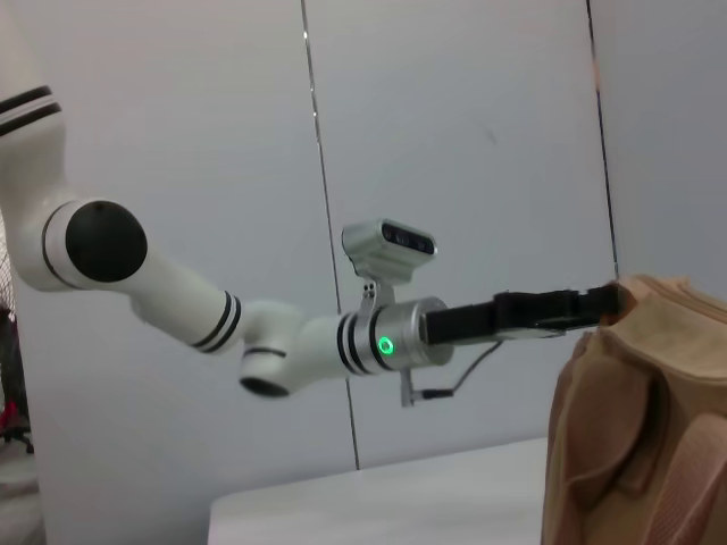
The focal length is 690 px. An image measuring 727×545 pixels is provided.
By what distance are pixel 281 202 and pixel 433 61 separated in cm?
28.1

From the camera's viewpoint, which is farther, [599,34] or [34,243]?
[599,34]

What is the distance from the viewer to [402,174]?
92.0cm

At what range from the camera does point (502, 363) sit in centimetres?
94.4

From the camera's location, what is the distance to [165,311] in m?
0.548

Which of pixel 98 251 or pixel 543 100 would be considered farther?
pixel 543 100

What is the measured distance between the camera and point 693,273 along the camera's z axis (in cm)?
83.4

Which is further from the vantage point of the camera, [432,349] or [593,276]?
[593,276]

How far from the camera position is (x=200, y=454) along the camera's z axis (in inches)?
33.84

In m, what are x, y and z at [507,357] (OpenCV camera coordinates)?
(0.187, 0.114, 0.945)

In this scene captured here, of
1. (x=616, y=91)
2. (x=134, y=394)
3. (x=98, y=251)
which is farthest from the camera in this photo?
(x=616, y=91)

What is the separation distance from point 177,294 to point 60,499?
43.5cm

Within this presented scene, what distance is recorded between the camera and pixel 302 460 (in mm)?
886

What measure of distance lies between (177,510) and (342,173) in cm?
47.2

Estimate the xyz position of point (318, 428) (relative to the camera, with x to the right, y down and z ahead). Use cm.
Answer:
(-6.8, 20.0, 89.1)

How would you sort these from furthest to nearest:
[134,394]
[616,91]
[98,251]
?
[616,91] > [134,394] > [98,251]

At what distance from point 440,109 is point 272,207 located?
10.37 inches

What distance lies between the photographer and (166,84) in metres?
0.865

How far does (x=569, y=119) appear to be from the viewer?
0.965 metres

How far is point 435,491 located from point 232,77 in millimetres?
563

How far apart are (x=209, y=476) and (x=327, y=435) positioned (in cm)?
15.4

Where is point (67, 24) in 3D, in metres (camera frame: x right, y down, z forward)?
(-0.369, -0.304, 0.844)

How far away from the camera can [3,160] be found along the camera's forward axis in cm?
47.4
